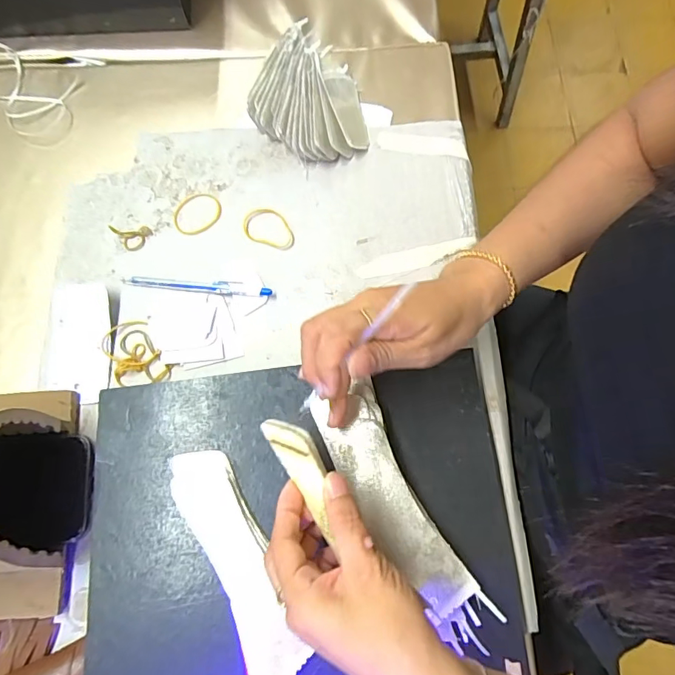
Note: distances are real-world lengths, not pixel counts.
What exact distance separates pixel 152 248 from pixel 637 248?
382 millimetres

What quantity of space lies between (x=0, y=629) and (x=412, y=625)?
31.4cm

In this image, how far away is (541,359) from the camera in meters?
0.424

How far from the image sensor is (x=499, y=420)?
39.1 centimetres

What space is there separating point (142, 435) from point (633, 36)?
5.959 ft

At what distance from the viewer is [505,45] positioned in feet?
4.367

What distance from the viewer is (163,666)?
0.324 m

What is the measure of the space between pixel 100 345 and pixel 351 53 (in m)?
0.389

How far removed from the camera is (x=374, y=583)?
0.820 feet

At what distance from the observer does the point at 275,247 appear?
43.8 cm

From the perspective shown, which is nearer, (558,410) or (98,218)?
(558,410)

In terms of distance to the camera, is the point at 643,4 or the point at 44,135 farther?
the point at 643,4

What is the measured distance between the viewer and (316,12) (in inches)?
20.63

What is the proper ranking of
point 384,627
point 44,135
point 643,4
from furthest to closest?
point 643,4 > point 44,135 > point 384,627

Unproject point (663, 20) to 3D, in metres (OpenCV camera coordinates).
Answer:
(0.997, -0.970, 1.444)

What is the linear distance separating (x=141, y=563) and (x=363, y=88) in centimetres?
47.6

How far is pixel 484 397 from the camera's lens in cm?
38.7

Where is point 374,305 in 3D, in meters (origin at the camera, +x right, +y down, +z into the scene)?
(0.023, -0.019, 0.286)

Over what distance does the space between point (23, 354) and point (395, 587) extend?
1.192 ft

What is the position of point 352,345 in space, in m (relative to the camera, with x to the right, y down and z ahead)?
(0.009, 0.005, 0.270)

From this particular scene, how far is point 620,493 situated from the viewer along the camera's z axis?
0.207m

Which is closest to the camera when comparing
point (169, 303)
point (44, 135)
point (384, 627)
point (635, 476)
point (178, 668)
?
point (635, 476)

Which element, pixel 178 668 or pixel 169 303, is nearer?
pixel 178 668
